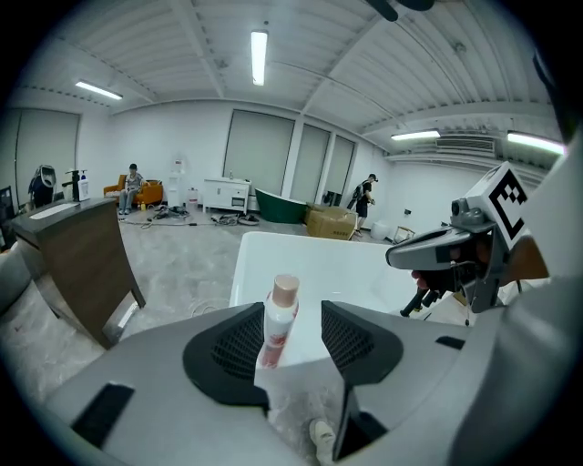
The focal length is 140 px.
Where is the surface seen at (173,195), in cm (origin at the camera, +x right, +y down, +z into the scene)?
(-280.8, -91.4, 261.3)

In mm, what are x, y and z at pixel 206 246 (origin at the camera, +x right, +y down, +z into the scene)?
(-1095, 163, 1595)

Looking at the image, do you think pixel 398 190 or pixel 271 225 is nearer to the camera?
pixel 271 225

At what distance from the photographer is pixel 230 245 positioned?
1747 millimetres

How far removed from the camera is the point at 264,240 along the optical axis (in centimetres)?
83.9

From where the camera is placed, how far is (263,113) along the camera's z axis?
2675 millimetres

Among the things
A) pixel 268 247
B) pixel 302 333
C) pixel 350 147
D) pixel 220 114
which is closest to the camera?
pixel 302 333

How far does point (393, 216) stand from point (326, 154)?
2706 mm

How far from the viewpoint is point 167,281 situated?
907 mm

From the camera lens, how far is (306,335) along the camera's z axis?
0.63 meters

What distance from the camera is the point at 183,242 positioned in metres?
1.53

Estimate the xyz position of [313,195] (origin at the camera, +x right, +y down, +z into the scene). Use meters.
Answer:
(0.626, -1.095, 3.804)

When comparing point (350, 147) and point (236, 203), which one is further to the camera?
point (350, 147)

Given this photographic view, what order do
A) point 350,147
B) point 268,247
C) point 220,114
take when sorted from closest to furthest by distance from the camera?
point 268,247 → point 220,114 → point 350,147

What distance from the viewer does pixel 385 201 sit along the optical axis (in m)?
3.90

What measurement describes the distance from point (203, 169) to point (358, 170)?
4.17 m

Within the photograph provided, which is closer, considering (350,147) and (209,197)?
(209,197)

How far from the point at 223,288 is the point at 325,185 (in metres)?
3.58

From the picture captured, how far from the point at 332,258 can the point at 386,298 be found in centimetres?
68.3

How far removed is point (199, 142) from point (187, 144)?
31.3 centimetres

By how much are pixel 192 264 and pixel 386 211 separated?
16.174 feet

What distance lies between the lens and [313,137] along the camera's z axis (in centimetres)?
316.5

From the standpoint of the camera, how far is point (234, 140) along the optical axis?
111.20 inches
